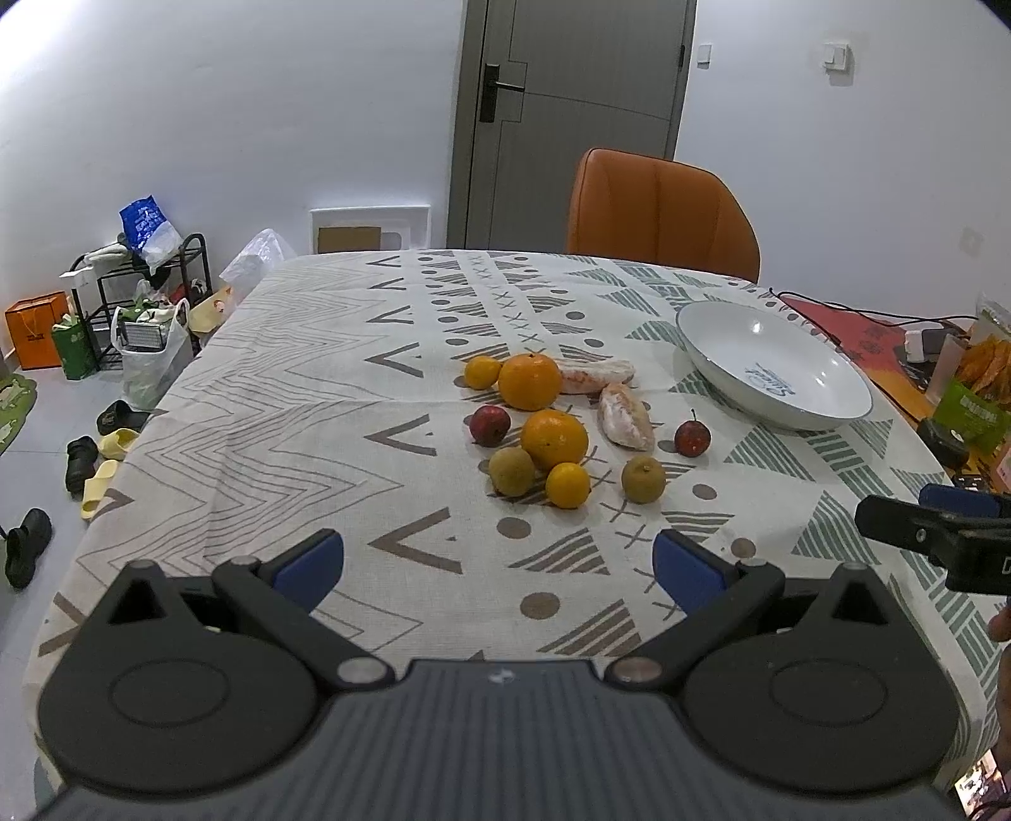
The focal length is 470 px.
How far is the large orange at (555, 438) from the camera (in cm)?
27.4
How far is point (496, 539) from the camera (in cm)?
23.3
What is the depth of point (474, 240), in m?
1.746
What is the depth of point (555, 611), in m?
0.201
